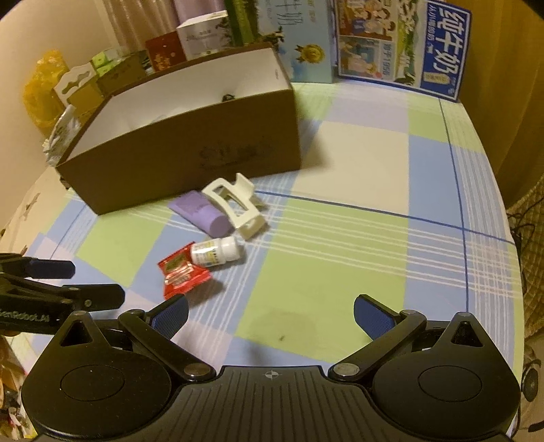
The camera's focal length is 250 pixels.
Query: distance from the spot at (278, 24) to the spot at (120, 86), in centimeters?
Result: approx. 101.9 cm
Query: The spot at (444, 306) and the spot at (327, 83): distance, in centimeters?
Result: approx. 47.8 cm
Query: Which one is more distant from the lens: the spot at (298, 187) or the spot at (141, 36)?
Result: the spot at (141, 36)
